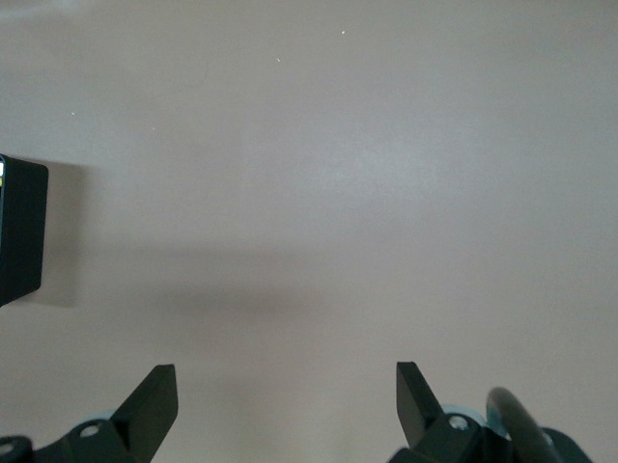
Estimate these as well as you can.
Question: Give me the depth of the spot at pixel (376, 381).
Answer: 66.6 cm

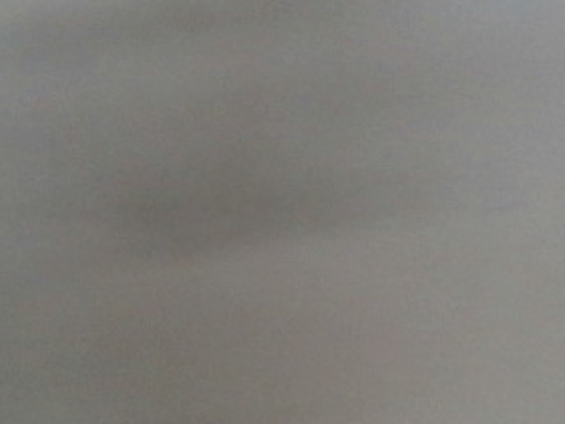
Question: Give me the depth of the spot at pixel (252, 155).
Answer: 43.0 cm

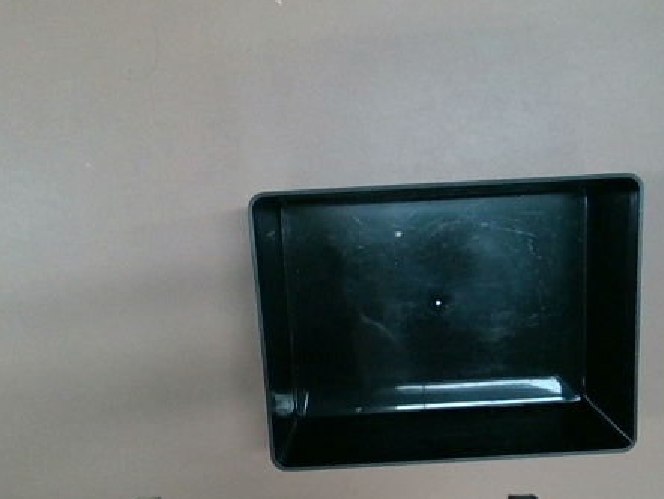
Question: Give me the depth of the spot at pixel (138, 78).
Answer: 58.1 cm

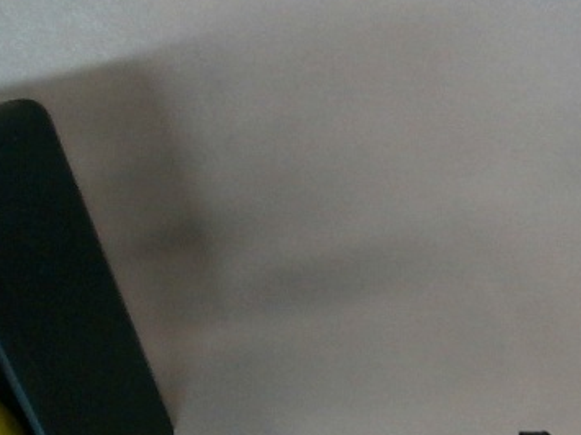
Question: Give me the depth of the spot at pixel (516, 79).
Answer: 28.7 cm

